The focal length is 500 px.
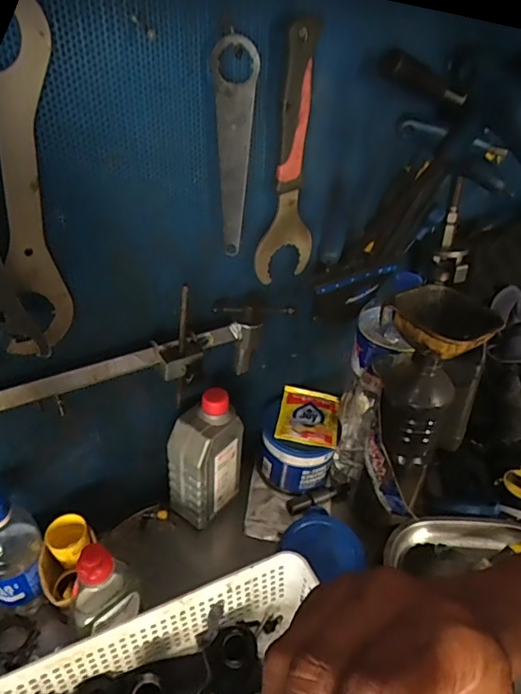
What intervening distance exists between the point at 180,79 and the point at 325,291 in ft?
0.93

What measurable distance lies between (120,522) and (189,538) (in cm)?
8.9

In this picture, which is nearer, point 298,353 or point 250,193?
point 250,193

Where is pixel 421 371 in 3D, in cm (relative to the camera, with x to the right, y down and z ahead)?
(16.9, 2.6, 52.5)

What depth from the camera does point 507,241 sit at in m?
0.76

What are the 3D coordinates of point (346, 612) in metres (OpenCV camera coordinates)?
(0.033, 0.101, 0.191)

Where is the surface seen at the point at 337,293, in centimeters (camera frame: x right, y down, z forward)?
(9.5, -6.6, 61.2)

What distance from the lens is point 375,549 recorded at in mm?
644

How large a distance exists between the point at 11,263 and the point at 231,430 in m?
0.29

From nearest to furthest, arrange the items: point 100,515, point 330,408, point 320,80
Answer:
point 320,80 → point 100,515 → point 330,408

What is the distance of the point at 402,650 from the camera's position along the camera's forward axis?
0.540 feet

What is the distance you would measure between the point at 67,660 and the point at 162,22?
21.25 inches

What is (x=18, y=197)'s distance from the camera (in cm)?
37.9

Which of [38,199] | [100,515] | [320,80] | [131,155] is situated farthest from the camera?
[100,515]

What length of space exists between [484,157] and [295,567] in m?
0.45

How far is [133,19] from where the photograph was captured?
0.37m

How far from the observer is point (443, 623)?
0.18 meters

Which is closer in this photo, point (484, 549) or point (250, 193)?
point (250, 193)

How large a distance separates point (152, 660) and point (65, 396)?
278 millimetres

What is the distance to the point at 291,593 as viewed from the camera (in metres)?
0.55

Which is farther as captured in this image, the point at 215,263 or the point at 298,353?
the point at 298,353

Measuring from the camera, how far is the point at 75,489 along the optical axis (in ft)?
1.86

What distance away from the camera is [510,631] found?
0.797ft
